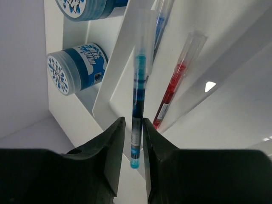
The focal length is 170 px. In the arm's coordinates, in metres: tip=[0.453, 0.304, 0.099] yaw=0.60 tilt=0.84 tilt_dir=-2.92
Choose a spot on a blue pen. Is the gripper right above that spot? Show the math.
Blue pen: at (136, 127)
Where the gripper would land: (178, 93)
Gap right in the image ≈ 0.007 m (measured parallel to the ground, though from here the point appears left of the landing spot)
Gap up in the image ≈ -0.001 m
Image right, in the arm's axes = (cos(yaw), sin(yaw)) = (cos(0.60), sin(0.60)) = (0.825, 0.565)
Image up, in the arm's axes = (-sin(yaw), cos(yaw)) = (-0.565, 0.825)
Move = gap right × image right + gap up × image up = 0.007 × (0.825, 0.565) + (-0.001) × (-0.565, 0.825) = (0.006, 0.003) m
Goal = tip + move = (0.453, 0.304) + (0.006, 0.003) = (0.459, 0.307) m
Distance to move = √(0.006² + 0.003²) = 0.007 m
Lined up (within 0.02 m)? 0.007 < 0.02, so yes
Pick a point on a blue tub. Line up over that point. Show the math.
Blue tub: at (80, 70)
Where the gripper would land: (178, 93)
Gap right in the image ≈ -0.123 m
Gap up in the image ≈ 0.006 m
Image right, in the arm's axes = (cos(yaw), sin(yaw)) = (cos(0.60), sin(0.60)) = (0.825, 0.565)
Image up, in the arm's axes = (-sin(yaw), cos(yaw)) = (-0.565, 0.825)
Move = gap right × image right + gap up × image up = -0.123 × (0.825, 0.565) + 0.006 × (-0.565, 0.825) = (-0.105, -0.065) m
Goal = tip + move = (0.453, 0.304) + (-0.105, -0.065) = (0.348, 0.239) m
Distance to move = √((-0.105)² + (-0.065)²) = 0.123 m
Already lined up (within 0.02 m)? 0.123 ≥ 0.02, so no
